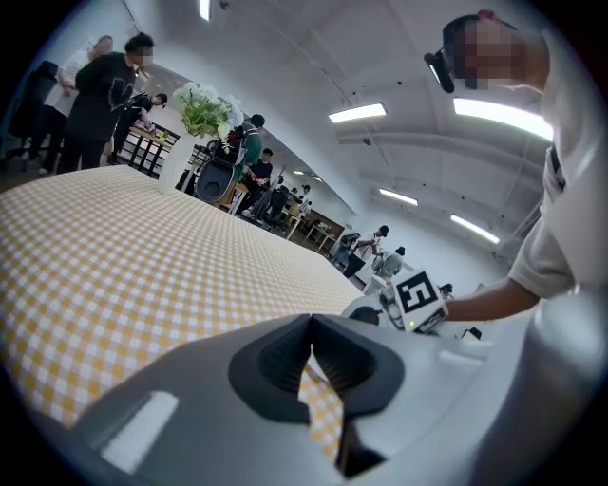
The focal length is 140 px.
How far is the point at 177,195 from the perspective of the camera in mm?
409

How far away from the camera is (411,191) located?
11.847ft

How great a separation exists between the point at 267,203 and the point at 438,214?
16.007 ft

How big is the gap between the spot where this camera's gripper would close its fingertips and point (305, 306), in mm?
240

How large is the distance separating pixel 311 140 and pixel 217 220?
4.02 m

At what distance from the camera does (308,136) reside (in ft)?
10.87

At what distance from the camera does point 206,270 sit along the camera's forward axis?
9.08 inches

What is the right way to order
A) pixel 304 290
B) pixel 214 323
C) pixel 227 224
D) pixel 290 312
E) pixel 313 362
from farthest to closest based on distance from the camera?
pixel 227 224, pixel 304 290, pixel 290 312, pixel 313 362, pixel 214 323

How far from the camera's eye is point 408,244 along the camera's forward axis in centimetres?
400.2

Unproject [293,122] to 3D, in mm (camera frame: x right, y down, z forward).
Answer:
(-358, -2976, 2953)

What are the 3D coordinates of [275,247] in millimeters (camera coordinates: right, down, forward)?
(-134, 22, 599)

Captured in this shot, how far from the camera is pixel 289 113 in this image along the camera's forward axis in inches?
109.36

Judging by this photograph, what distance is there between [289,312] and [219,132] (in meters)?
0.51

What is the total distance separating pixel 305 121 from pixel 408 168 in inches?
114.06

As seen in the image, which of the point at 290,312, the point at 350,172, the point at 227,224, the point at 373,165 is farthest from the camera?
the point at 350,172

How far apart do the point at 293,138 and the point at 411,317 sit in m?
4.11

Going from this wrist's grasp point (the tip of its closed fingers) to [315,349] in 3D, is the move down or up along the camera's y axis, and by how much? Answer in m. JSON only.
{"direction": "down", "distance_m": 0.027}

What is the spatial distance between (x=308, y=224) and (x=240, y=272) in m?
5.58

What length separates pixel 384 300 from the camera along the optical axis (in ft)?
0.72

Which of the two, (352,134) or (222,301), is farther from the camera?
(352,134)

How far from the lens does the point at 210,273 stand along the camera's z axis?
9.01 inches

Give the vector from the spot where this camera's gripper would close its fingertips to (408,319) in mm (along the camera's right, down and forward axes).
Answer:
(133, 55, 53)

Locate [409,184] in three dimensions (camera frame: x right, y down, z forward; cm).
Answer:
(294.4, -166.0, 345.0)

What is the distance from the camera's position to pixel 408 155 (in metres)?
2.60

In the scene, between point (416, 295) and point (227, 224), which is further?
point (227, 224)

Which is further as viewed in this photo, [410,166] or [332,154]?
[332,154]

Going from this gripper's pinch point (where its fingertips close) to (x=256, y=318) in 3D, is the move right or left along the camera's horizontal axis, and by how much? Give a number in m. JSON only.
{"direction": "left", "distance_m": 0.091}
